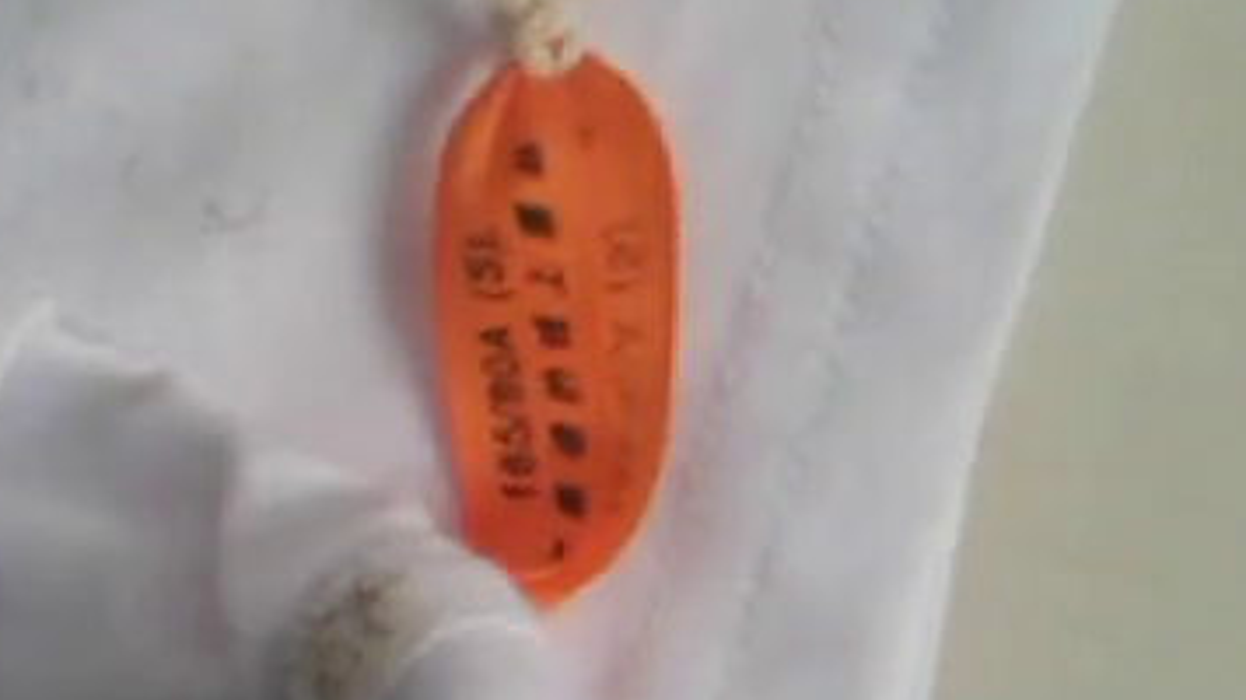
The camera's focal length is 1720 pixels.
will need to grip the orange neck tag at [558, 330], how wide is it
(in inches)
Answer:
0.8 inches
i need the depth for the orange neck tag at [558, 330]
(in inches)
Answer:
5.3 inches
